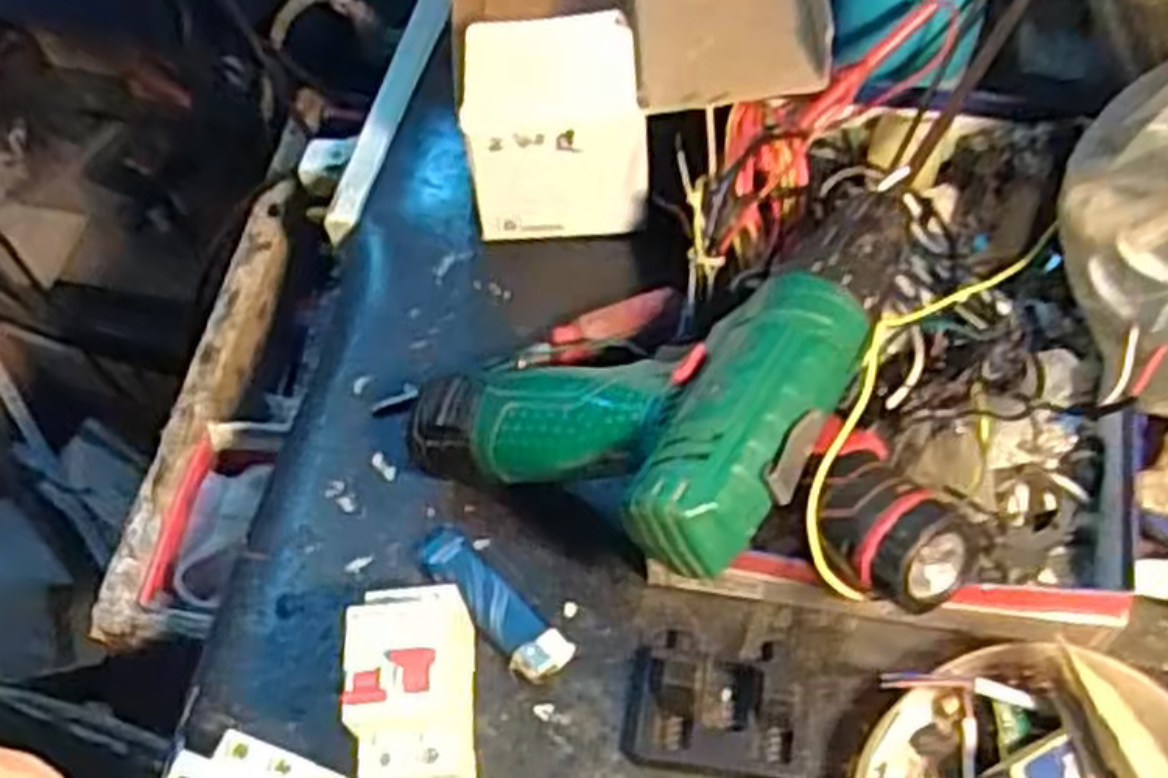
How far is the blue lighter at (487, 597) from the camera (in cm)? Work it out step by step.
Endpoints: (426, 540), (557, 673)
True span ≈ 8.0 cm
Apparent span = √((557 - 426)² + (673 - 540)²) = 187 px
Focal length ≈ 1140 px
Distance = focal length × true span / apparent span = 1140 × 8.0 / 187 = 48.8 cm
